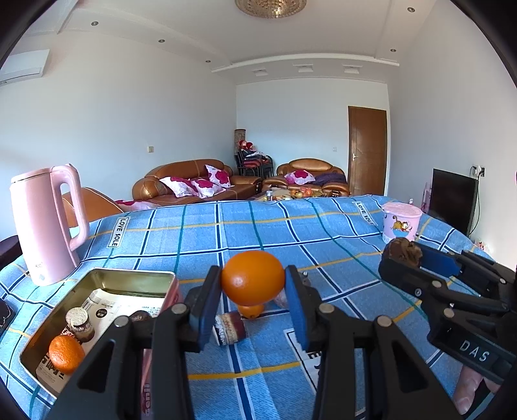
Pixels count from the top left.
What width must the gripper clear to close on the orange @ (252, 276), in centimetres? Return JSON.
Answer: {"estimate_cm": 3.8}
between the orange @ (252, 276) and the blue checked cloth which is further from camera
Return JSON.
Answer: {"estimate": "blue checked cloth"}
